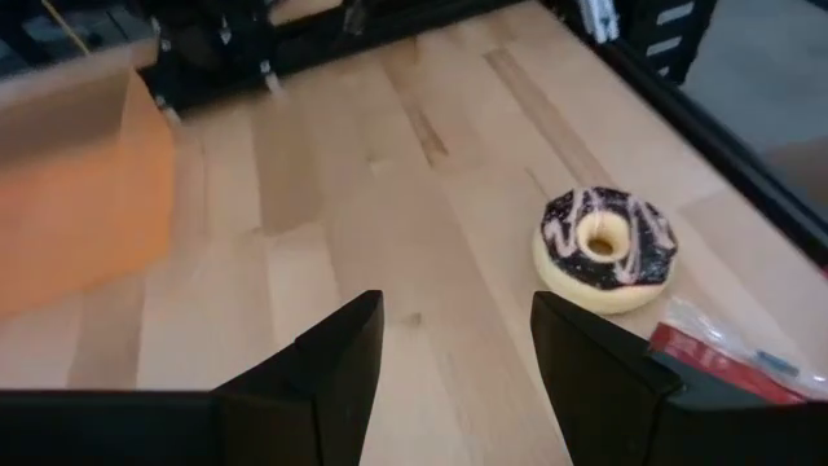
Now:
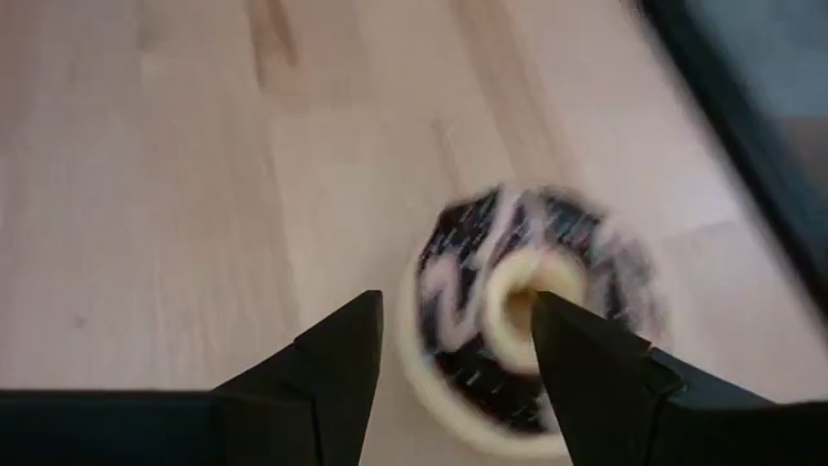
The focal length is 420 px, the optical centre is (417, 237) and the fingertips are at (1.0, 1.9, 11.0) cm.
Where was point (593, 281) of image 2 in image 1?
[632, 221]
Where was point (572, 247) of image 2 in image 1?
[617, 208]
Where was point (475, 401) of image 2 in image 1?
[582, 276]
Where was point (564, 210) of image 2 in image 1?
[609, 192]
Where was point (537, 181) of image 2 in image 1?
[592, 185]
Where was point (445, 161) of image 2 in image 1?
[537, 185]
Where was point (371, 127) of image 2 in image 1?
[493, 175]
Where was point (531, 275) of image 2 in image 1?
[599, 223]
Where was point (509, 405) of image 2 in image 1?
[599, 275]
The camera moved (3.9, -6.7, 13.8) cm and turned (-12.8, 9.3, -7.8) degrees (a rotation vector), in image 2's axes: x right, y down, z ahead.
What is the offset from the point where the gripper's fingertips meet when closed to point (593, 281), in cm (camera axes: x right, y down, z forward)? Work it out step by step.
In image 1: (632, 221)
Lens distortion: small
With the camera's turn undone = (632, 221) rotated by (12.8, -9.3, 7.8) degrees = (563, 153)
Disparity in y = 153 − 281 = -128 px
Pixels from centre = 153 − 237 = -84 px
Depth = (focal length × move down − pixels from centre × move ahead) ÷ disparity = (420 × (-6.7) − (-84) × 13.8) ÷ (-128) = (-2814 − (-1159.2)) ÷ (-128) = -1654.8 ÷ (-128) = 12.9 cm
Right of the camera = (x − centre x) × depth ÷ focal length = (593 − 417) × 12.9 ÷ 420 = 5.4 cm
Down from the camera = (y − centre y) × depth ÷ focal length = (281 − 237) × 12.9 ÷ 420 = 1.4 cm
From the fingertips = (right, down, depth) − fingertips = (5.4, 1.4, 12.9) − (1.0, 1.9, 11.0) = (4.4, -0.5, 1.9) cm
Would closing now pinch that exact spot? no
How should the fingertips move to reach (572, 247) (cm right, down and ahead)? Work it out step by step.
In image 1: (617, 208)
Lens distortion: small
With the camera's turn undone = (617, 208) rotated by (12.8, -9.3, 7.8) degrees = (552, 138)
Disparity in y = 138 − 247 = -109 px
Pixels from centre = 138 − 237 = -99 px
Depth = (focal length × move down − pixels from centre × move ahead) ÷ disparity = (420 × (-6.7) − (-99) × 13.8) ÷ (-109) = (-2814 − (-1366.2)) ÷ (-109) = -1447.8 ÷ (-109) = 13.3 cm
Right of the camera = (x − centre x) × depth ÷ focal length = (572 − 417) × 13.3 ÷ 420 = 4.9 cm
Down from the camera = (y − centre y) × depth ÷ focal length = (247 − 237) × 13.3 ÷ 420 = 0.3 cm
From the fingertips = (right, down, depth) − fingertips = (4.9, 0.3, 13.3) − (1.0, 1.9, 11.0) = (3.9, -1.6, 2.3) cm
Would closing now pinch that exact spot? no
